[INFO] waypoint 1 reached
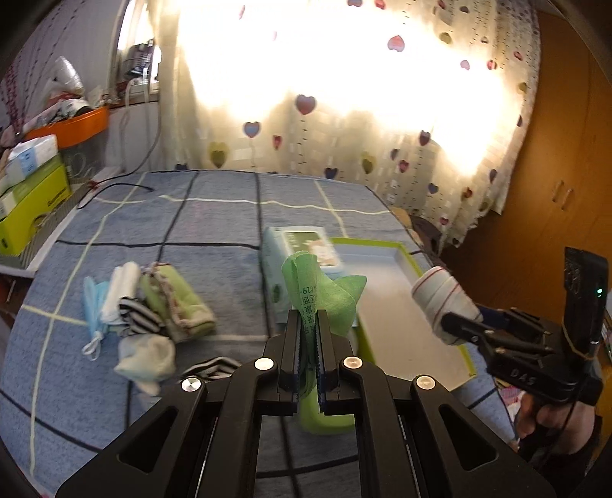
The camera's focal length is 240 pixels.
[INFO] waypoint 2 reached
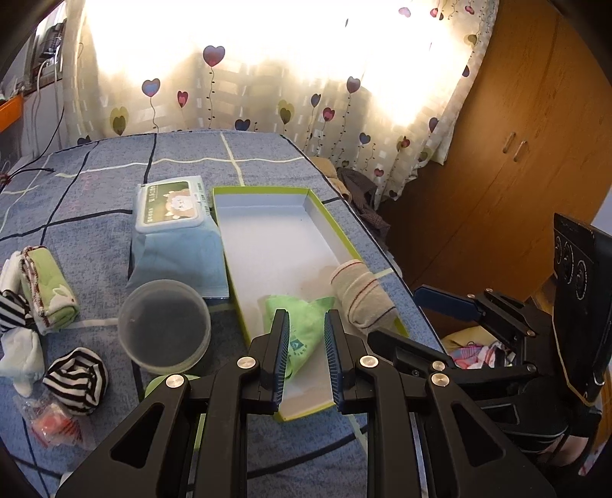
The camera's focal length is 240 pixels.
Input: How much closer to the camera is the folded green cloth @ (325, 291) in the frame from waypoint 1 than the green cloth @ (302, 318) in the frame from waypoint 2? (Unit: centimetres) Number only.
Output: 8.2
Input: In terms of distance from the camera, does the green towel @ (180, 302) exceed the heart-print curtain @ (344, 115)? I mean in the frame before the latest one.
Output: no
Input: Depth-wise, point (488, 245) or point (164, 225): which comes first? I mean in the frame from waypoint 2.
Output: point (164, 225)
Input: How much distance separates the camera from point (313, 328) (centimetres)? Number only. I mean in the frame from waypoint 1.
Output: 10.8
